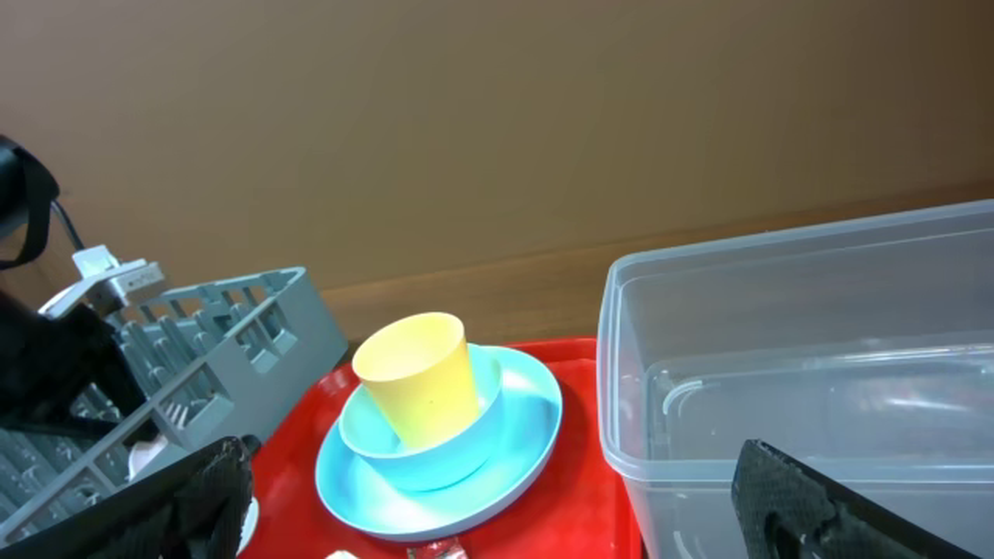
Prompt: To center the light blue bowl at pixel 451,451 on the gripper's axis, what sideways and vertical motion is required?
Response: Left by 26 millimetres, then down by 153 millimetres.

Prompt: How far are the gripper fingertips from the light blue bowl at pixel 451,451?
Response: 226 millimetres.

